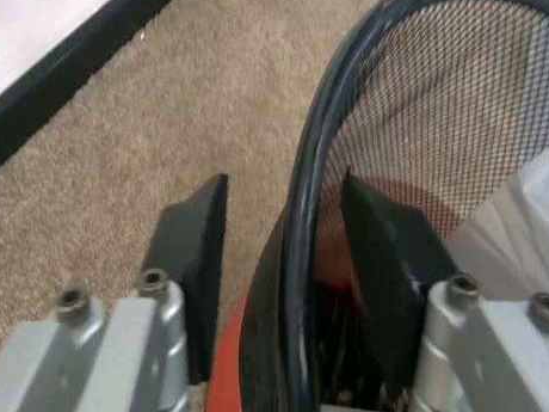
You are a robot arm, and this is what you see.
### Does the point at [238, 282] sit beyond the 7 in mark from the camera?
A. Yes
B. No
A. Yes

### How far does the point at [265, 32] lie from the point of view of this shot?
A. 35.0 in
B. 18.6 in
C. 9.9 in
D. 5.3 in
B. 18.6 in

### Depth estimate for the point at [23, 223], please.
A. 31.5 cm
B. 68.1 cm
A. 31.5 cm

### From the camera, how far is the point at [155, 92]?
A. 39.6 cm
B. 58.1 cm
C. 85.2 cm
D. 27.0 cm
A. 39.6 cm

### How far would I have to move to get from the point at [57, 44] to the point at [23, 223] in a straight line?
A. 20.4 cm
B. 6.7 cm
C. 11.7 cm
C. 11.7 cm

